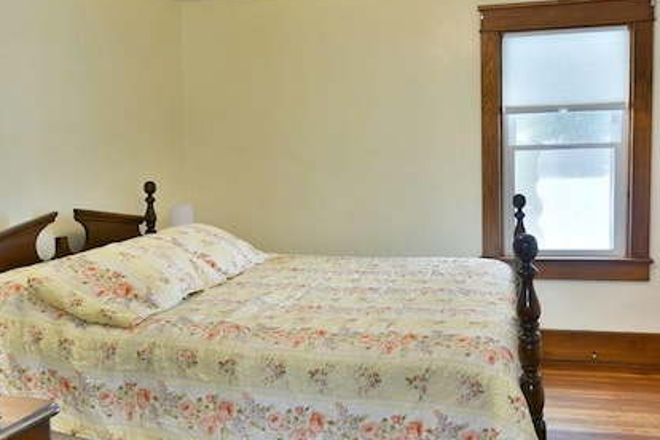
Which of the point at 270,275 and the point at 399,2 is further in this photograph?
the point at 399,2

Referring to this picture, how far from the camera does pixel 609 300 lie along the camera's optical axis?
3797 millimetres

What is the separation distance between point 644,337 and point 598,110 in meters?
1.41

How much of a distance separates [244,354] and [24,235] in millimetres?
1466

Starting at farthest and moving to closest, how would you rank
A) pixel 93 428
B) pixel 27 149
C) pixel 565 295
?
1. pixel 565 295
2. pixel 27 149
3. pixel 93 428

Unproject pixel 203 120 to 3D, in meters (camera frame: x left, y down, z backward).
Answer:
(0.86, -0.68, -4.42)

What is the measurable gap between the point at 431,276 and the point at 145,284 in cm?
127

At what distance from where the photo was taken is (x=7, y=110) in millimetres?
3022

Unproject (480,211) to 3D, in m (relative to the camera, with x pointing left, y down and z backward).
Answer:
(-0.95, -0.06, -3.94)

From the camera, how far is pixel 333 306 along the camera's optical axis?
251 cm

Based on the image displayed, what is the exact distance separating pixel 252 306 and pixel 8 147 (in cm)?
144

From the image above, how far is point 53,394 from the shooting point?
2341mm

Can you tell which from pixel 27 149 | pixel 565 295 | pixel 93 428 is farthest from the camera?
pixel 565 295

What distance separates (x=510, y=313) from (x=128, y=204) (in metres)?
2.42

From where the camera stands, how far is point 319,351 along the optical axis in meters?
2.07

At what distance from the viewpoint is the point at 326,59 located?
4134 millimetres

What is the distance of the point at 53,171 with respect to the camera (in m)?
3.29

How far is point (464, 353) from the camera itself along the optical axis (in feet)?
6.36

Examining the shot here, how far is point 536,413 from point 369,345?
575 mm

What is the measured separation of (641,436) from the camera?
2.83m

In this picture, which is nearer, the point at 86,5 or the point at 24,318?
the point at 24,318

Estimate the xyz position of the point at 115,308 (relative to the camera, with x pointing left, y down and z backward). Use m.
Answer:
(0.78, 0.32, -2.40)

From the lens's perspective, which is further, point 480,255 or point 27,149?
point 480,255
